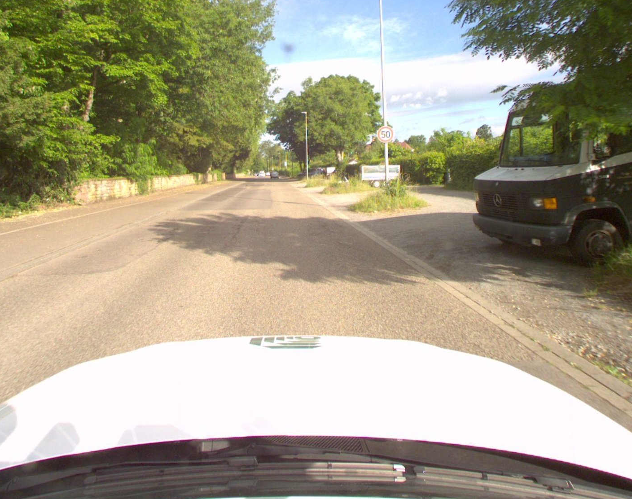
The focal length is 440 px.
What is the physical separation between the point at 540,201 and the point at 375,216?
6.54 m

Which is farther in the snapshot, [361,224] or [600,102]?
[361,224]

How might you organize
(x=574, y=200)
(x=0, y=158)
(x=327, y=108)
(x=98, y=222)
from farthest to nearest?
1. (x=327, y=108)
2. (x=0, y=158)
3. (x=98, y=222)
4. (x=574, y=200)

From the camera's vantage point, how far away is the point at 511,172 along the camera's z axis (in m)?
6.56

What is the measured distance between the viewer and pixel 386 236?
9212 mm

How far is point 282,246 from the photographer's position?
783 centimetres

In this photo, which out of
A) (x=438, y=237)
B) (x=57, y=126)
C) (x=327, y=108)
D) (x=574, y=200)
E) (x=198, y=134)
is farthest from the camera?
(x=327, y=108)

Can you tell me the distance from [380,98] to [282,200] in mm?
47310

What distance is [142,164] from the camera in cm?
2599

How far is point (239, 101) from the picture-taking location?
41.7 m

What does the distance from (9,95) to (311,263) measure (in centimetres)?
1027

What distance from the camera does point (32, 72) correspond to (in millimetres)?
13056

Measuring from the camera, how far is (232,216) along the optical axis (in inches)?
501

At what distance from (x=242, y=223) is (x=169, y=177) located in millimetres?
27646

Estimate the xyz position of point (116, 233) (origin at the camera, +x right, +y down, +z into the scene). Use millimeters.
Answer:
(-4363, -336, 9214)

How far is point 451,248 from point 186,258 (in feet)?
14.1

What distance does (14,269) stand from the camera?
5893mm

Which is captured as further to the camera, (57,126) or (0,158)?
(57,126)

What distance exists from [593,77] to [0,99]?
1213 cm

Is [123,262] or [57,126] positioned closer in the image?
[123,262]

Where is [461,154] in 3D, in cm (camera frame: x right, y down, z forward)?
(716, -474, 2191)

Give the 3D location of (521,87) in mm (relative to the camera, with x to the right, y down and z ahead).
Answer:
(2639, -2068, 5588)

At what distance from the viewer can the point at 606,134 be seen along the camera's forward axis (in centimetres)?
593
